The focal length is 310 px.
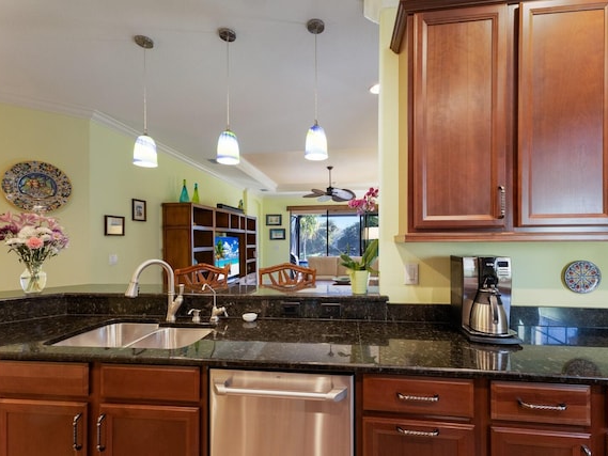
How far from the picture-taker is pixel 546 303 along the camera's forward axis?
1.54 m

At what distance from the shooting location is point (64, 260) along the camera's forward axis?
2852 mm

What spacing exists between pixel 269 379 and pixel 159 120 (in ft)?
9.12

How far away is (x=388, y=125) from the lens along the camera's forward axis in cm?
166

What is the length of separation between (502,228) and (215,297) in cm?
146

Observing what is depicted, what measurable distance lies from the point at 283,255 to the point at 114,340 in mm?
6327

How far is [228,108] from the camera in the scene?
2.69 meters

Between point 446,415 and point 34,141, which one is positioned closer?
point 446,415

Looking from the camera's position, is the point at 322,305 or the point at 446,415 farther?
the point at 322,305

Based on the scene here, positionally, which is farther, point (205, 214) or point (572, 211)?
point (205, 214)

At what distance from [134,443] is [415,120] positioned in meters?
1.72

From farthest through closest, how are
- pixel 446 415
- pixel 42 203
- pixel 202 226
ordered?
pixel 202 226, pixel 42 203, pixel 446 415

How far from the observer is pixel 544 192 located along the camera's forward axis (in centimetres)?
123

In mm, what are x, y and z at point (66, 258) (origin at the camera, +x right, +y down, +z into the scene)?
(-2118, 277, 2854)

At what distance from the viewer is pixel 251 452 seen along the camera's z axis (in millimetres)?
1162

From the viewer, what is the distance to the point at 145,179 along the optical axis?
3590 mm

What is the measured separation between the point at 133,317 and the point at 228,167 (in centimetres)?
332

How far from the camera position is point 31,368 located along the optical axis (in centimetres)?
125

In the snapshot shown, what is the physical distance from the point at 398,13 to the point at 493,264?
1.21m

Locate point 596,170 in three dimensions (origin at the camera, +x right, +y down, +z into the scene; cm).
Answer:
(116, -23, 119)

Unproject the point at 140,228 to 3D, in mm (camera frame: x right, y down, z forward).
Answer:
(-1812, 0, 3520)

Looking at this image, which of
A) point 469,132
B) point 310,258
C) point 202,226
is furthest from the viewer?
point 310,258

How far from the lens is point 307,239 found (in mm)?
8352
